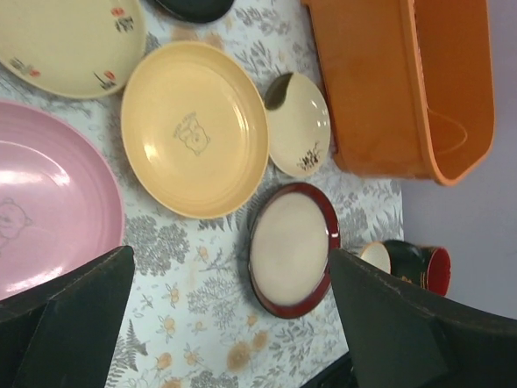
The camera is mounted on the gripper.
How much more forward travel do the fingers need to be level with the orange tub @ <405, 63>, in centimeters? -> 33.4
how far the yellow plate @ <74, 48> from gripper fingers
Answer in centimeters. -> 29.3
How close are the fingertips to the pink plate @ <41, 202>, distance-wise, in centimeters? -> 24.3
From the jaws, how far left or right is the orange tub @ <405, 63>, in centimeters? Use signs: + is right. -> +21.2
